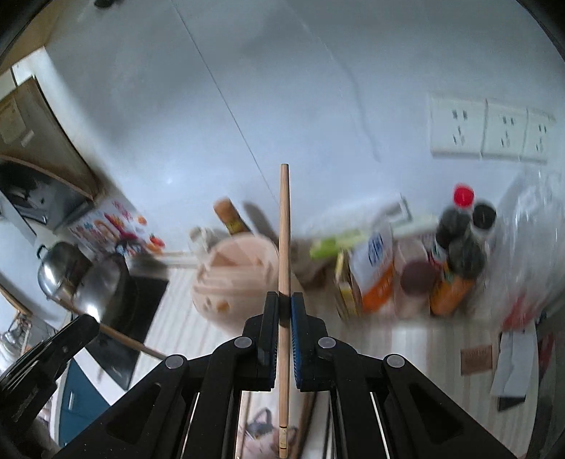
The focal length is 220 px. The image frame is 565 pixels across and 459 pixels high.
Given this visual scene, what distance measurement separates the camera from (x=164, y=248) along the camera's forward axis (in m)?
0.659

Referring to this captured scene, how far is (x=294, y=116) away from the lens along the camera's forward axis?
28.3cm

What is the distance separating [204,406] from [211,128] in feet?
1.184

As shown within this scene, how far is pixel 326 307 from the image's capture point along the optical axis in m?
0.440

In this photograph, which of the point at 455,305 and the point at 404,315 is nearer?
the point at 455,305

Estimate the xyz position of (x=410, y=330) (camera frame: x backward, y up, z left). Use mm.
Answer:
(-347, -192, -247)

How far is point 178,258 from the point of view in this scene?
0.639 metres

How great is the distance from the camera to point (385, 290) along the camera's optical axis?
36.6 cm

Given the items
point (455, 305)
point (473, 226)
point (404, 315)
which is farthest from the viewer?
point (404, 315)

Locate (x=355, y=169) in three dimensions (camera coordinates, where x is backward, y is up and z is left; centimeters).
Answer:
(-32.2, 9.4, -11.3)

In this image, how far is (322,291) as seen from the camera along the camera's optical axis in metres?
0.466

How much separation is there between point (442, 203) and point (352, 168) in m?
0.178

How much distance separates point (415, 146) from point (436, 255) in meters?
0.191

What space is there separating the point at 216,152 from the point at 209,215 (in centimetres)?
16.9

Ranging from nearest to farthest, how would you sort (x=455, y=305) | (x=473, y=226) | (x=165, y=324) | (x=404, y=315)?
1. (x=473, y=226)
2. (x=455, y=305)
3. (x=404, y=315)
4. (x=165, y=324)

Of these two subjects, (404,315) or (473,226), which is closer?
(473,226)

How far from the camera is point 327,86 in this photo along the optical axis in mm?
239

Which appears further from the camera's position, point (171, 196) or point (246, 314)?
point (171, 196)

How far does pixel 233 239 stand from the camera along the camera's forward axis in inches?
13.81

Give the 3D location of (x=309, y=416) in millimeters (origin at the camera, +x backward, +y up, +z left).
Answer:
(-297, -340, -50)

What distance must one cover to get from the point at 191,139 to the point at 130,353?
0.547 meters

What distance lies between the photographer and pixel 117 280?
0.524 meters

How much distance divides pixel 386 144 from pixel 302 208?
0.191 meters
